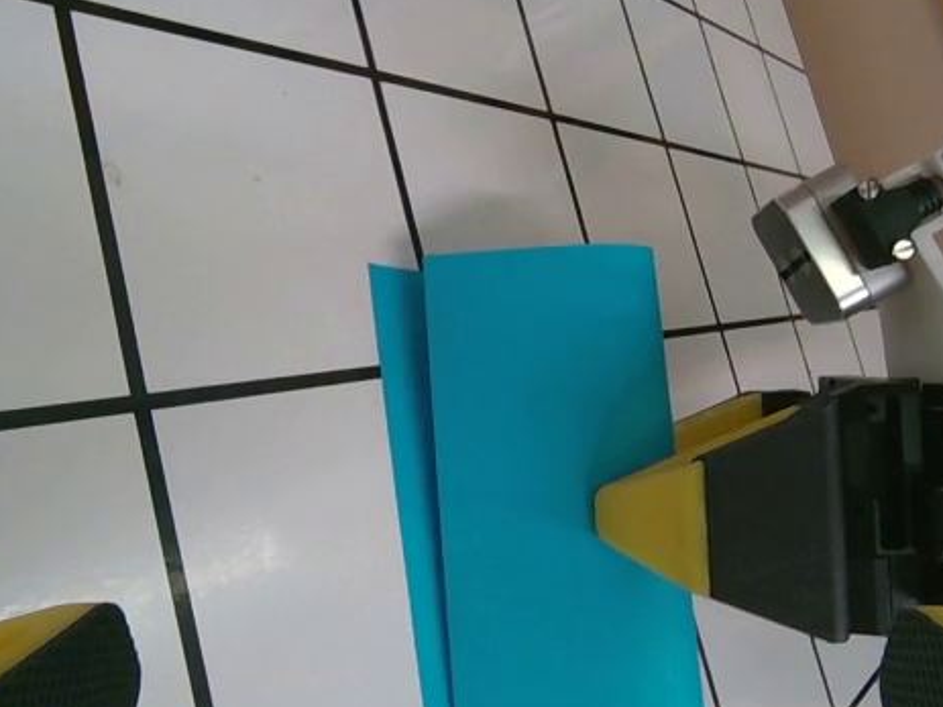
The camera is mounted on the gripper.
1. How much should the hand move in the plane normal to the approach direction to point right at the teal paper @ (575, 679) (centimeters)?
right: 2.0, then down: 10.8
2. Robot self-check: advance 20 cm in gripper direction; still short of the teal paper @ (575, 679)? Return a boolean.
false
